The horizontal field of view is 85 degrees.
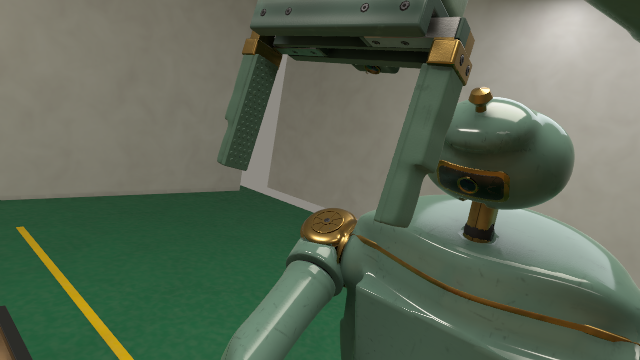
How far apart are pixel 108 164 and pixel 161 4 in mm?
2002

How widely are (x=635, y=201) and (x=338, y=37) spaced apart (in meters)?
4.31

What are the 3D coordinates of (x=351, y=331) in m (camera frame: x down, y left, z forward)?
(0.256, -0.053, 0.596)

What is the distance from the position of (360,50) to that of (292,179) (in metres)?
5.86

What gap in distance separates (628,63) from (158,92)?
5.06 meters

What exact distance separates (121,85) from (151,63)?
0.45m

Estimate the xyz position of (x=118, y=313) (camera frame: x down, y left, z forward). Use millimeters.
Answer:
(771, 1163, 2034)

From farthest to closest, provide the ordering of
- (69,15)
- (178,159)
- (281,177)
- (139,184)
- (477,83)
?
1. (281,177)
2. (178,159)
3. (139,184)
4. (477,83)
5. (69,15)

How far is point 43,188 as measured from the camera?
3.72m

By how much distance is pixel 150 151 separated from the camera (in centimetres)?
449.8

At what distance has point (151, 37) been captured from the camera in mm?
4196

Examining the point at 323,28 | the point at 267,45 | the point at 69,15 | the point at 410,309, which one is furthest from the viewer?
the point at 69,15

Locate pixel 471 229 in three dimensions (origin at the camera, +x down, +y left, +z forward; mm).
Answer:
(64, -197, 459)

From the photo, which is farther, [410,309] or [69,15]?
[69,15]

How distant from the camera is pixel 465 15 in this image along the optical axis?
4255mm

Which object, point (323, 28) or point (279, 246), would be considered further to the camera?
point (279, 246)

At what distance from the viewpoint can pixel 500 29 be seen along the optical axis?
13.185 ft

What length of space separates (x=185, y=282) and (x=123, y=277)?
410 millimetres

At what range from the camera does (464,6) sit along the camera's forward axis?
0.592ft

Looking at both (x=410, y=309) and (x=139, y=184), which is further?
(x=139, y=184)

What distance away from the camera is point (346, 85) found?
5.34m

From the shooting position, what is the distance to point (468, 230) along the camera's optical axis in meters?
0.46

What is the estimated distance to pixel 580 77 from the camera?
3.57m
